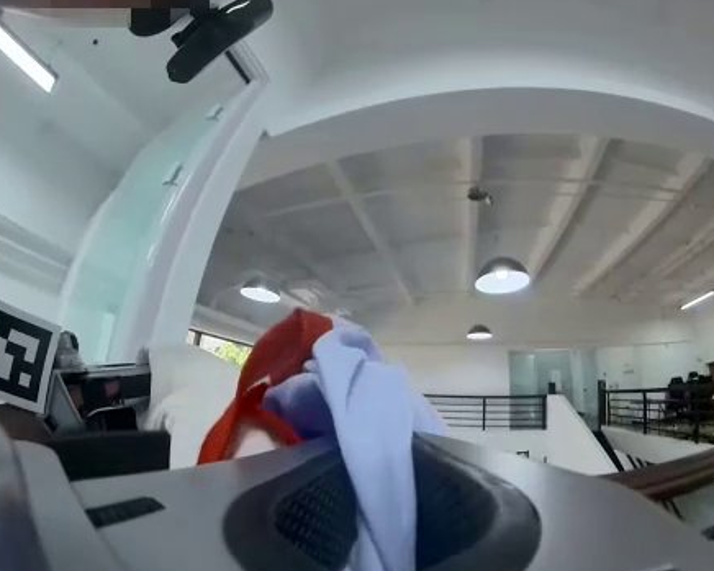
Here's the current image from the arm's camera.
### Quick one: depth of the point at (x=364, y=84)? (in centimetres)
Roughly 96.2 cm from the viewpoint.

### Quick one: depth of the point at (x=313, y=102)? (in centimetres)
Roughly 103.3 cm from the viewpoint.

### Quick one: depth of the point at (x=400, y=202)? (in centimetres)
Roughly 317.0 cm from the viewpoint.

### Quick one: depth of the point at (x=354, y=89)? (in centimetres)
Roughly 96.3 cm from the viewpoint.

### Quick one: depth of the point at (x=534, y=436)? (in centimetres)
Roughly 400.6 cm from the viewpoint.

